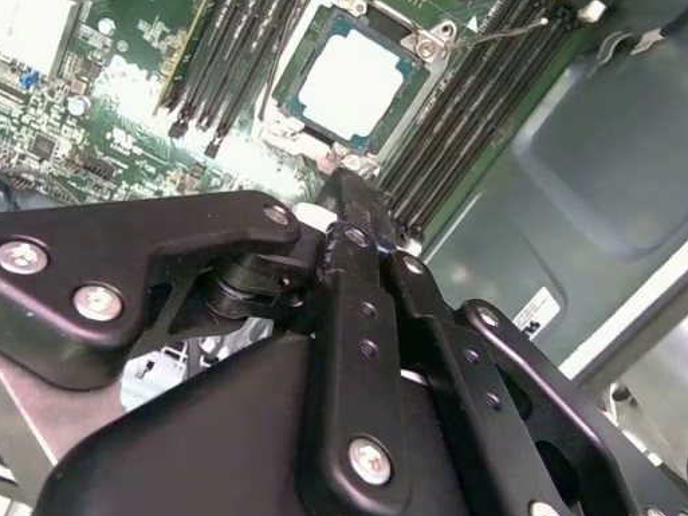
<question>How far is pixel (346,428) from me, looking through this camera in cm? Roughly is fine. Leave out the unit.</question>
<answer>7</answer>
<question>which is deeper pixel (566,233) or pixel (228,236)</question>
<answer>pixel (566,233)</answer>
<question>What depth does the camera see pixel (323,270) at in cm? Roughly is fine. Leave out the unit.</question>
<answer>11</answer>
